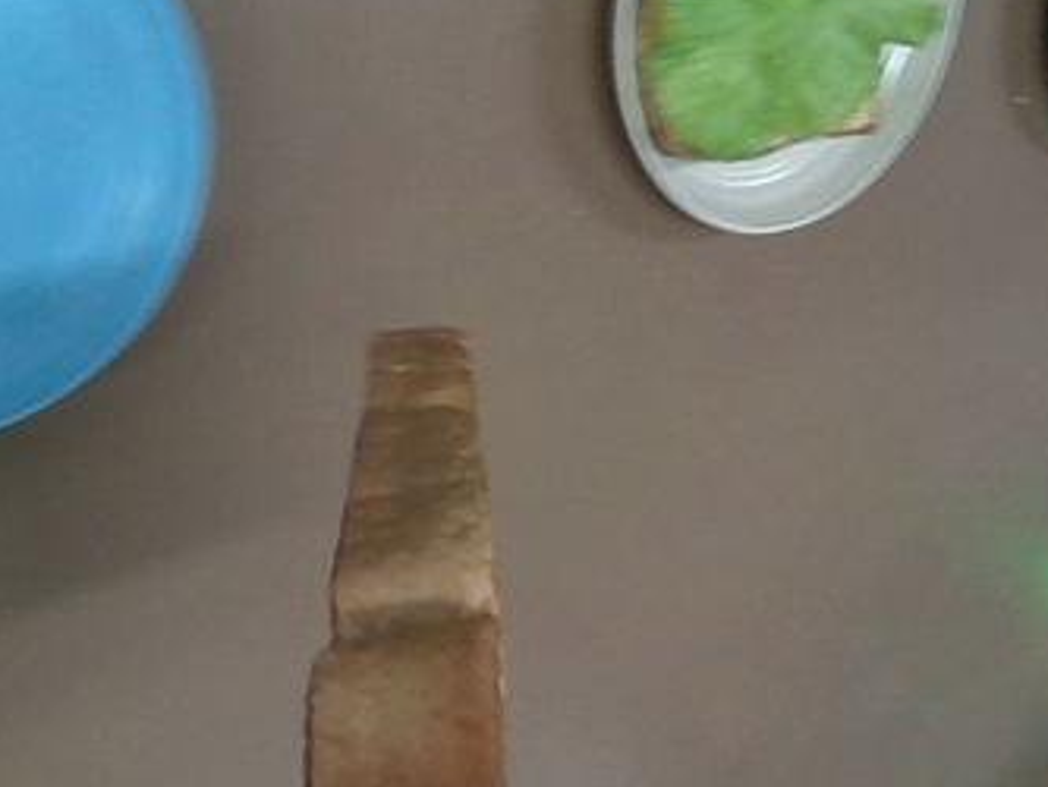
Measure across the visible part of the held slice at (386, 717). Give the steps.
True size ≈ 2.2 cm
Endpoints: (306, 717), (505, 717)
Apparent size = 505 - 306 = 199 px
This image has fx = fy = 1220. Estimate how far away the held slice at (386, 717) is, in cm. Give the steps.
Depth = focal length · true size / apparent size = 1220 · 2.2 / 199 = 13.5 cm
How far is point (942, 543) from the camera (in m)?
0.795
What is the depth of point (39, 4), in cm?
38.7
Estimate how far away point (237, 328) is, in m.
0.476
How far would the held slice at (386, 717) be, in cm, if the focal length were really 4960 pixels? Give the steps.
Depth = focal length · true size / apparent size = 4960 · 2.2 / 199 = 54.8 cm
